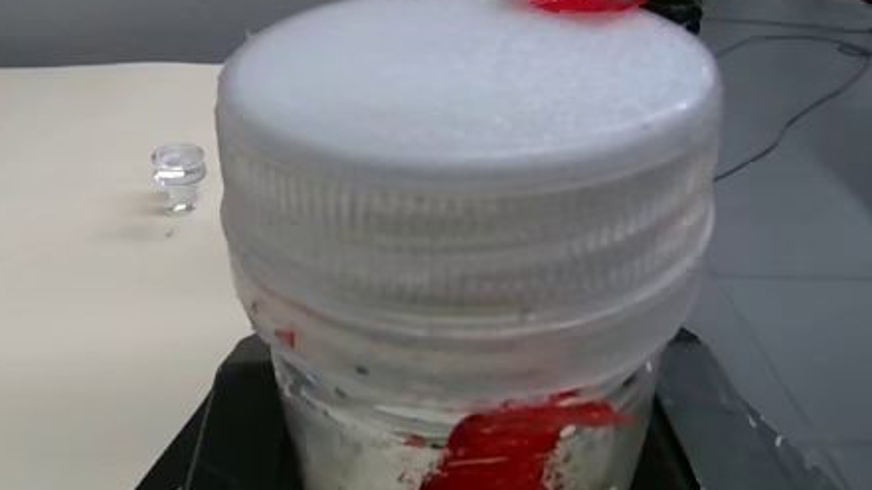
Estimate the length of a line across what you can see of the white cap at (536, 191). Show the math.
Real size ≈ 3.7 cm
Edge pixels: (226, 191), (710, 191)
Apparent size = 710 - 226 = 484 px
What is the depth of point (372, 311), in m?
0.055
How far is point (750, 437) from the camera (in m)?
0.063
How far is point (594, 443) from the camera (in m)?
0.061
